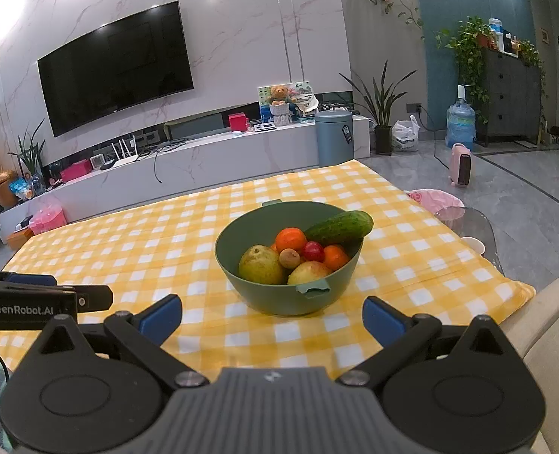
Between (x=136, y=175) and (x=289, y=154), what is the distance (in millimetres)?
1106

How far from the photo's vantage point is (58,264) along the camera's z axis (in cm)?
53.8

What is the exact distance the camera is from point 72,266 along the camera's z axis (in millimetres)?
520

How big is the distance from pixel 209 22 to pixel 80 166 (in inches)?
58.94

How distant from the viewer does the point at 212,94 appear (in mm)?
1877

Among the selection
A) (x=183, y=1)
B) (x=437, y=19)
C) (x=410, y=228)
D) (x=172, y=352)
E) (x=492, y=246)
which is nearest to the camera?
(x=172, y=352)

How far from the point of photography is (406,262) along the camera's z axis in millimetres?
402

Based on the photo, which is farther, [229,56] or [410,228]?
[229,56]

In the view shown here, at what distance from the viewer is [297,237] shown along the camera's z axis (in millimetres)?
377

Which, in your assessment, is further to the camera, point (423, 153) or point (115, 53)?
point (423, 153)

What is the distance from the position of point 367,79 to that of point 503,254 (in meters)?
1.71

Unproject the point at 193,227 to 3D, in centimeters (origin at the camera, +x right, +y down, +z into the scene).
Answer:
(-18.6, 0.0, 59.1)

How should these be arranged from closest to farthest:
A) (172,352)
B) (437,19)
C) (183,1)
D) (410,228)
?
(172,352) → (410,228) → (183,1) → (437,19)

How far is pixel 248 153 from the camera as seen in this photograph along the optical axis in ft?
6.21

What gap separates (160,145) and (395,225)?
1.94 m

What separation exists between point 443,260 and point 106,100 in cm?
220.9

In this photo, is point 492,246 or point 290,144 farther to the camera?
point 290,144

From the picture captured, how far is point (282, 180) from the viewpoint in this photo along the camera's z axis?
745 millimetres

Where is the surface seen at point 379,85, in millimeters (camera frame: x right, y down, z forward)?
(832, -1167, 2008)

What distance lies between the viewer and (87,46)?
1376mm

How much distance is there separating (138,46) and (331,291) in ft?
6.79

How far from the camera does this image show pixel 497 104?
6.255 ft

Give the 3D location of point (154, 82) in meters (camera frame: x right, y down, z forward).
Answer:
(-0.879, -1.025, 1.662)
